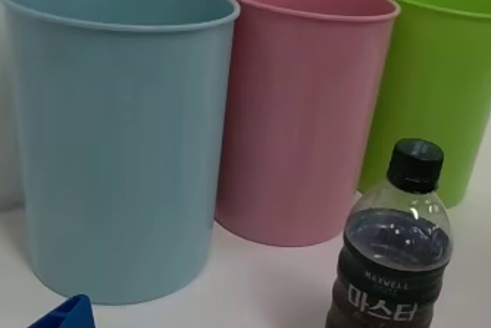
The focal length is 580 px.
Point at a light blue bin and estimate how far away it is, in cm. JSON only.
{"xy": [116, 131], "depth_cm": 38.4}
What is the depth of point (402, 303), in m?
0.348
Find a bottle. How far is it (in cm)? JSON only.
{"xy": [387, 291], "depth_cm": 34.6}
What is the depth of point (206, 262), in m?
0.501
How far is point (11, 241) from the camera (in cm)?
50.0
